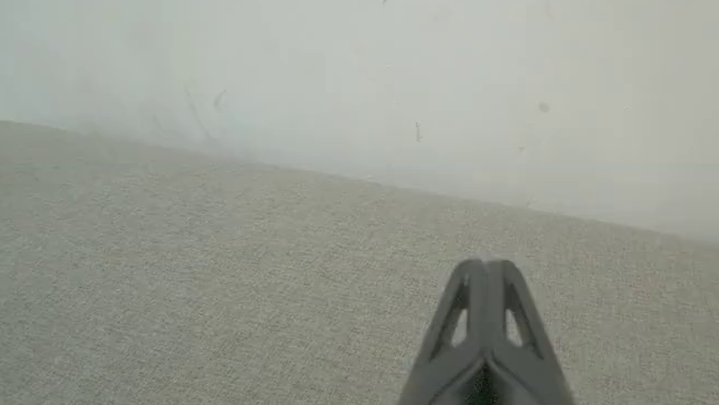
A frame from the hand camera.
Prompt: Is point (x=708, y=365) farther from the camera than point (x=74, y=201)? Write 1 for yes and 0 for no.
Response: 0

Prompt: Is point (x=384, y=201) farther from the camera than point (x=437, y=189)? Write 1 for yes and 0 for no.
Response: 0

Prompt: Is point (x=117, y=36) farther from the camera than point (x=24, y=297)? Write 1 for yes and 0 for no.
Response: 1

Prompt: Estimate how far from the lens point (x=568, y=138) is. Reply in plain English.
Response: The picture puts point (x=568, y=138) at a depth of 48.5 cm.

